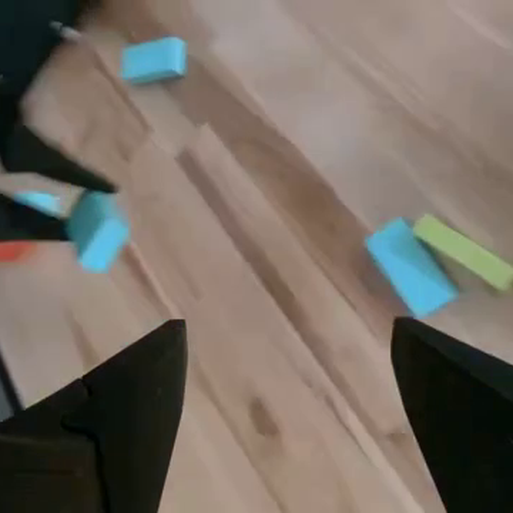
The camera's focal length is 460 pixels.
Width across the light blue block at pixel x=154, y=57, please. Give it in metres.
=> 0.036 m
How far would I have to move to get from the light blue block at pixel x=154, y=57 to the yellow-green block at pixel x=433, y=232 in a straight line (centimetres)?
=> 29.5 cm
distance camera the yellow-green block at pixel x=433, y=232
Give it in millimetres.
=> 271 mm
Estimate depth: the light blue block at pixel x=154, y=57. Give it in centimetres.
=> 41.7 cm
